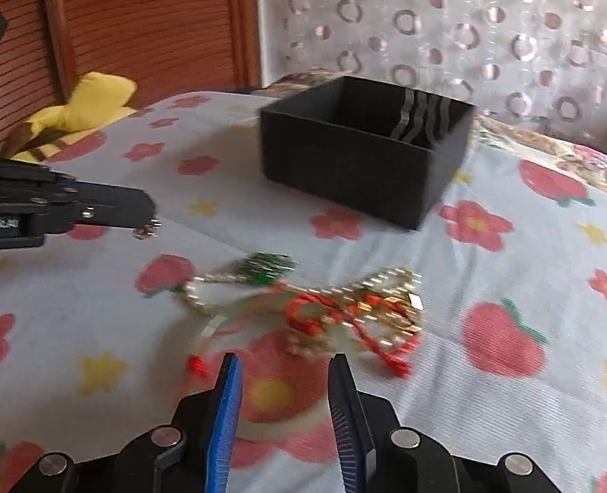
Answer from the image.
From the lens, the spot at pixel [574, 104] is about 149.7 cm away.
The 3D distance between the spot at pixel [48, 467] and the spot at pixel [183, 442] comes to 3.2 cm.
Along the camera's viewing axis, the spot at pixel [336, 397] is 10.1 cm out.
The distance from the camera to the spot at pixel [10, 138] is 52.1 cm.
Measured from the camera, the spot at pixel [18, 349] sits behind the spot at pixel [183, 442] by 8.6 cm.
